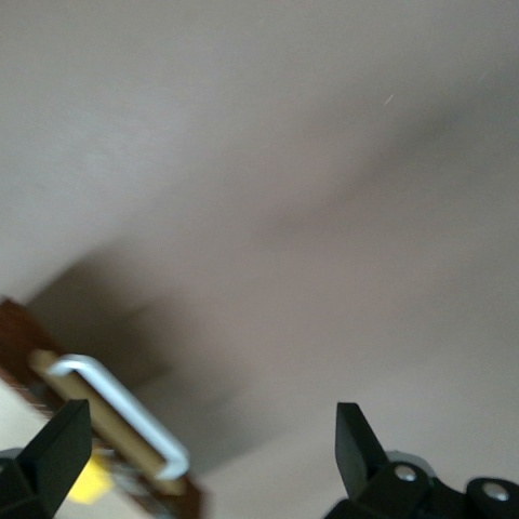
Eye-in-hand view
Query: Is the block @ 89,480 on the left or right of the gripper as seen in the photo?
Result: left
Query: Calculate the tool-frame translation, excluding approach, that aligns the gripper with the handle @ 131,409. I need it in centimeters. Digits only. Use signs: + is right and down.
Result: (-9.6, 11.0)
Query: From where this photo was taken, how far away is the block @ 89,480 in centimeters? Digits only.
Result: 40.9
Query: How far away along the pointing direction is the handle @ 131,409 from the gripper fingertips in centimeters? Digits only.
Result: 22.7
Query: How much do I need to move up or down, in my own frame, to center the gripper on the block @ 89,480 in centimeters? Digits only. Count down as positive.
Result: 18.4
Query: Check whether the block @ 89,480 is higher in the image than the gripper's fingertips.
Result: no
